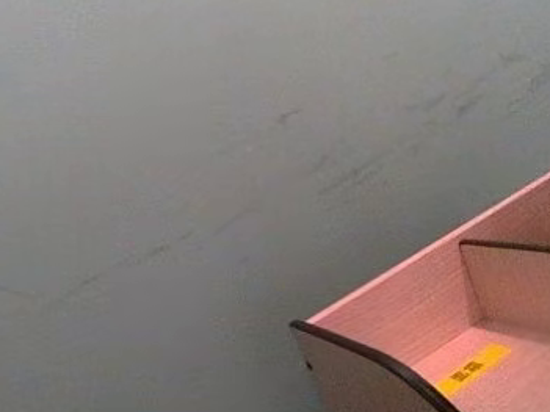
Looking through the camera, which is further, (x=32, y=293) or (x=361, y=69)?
(x=361, y=69)

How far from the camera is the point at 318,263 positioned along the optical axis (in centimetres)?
43.4

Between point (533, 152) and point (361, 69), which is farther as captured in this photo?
point (533, 152)

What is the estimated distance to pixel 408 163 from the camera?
0.452 metres

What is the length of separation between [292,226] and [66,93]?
16.9 cm

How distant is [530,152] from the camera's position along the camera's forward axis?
1.636 ft

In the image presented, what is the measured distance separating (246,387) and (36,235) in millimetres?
180

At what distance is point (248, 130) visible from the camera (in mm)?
395

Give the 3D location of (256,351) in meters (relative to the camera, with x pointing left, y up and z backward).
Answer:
(0.013, -0.101, -0.425)

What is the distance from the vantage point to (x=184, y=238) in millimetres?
389

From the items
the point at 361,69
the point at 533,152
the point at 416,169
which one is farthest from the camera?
the point at 533,152

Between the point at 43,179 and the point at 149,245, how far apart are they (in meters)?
0.076

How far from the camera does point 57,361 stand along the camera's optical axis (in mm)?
366

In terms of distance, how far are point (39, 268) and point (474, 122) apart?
322 mm

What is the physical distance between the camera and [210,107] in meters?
0.381

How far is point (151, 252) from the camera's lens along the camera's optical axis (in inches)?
14.99

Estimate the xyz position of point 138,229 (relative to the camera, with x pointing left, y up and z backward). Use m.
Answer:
(0.084, -0.014, -0.375)

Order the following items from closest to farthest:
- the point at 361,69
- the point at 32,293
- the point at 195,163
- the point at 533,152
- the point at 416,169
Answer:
1. the point at 32,293
2. the point at 195,163
3. the point at 361,69
4. the point at 416,169
5. the point at 533,152

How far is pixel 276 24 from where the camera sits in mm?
391

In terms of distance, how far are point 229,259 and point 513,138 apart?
0.791 feet

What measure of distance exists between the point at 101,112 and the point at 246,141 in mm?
94

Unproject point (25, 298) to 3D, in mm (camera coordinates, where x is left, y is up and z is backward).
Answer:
(148, -55, -352)

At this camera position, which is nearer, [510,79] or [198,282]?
[198,282]
